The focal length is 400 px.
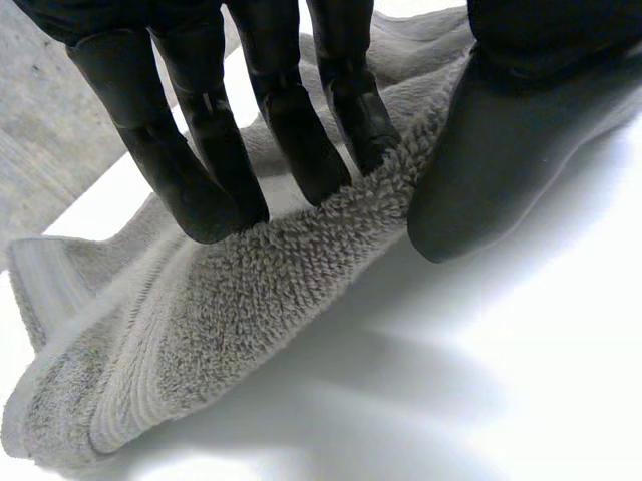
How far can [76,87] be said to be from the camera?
56.0 cm

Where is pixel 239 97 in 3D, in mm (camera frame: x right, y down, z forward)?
(-115, -203, 545)

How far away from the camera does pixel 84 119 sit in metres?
0.571

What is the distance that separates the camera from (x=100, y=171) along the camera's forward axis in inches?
23.36

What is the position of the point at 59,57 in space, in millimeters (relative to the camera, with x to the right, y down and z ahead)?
(-364, -259, 541)

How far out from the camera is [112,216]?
0.467 metres

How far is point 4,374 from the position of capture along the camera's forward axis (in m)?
0.337

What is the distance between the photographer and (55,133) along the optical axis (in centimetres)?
54.5

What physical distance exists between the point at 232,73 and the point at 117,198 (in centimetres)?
28.5

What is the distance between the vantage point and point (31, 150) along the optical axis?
0.524 m

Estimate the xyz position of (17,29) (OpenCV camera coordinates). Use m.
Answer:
(-0.391, -0.276, 0.503)

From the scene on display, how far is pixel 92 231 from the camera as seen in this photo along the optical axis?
46.3 cm

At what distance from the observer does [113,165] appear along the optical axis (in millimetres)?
600
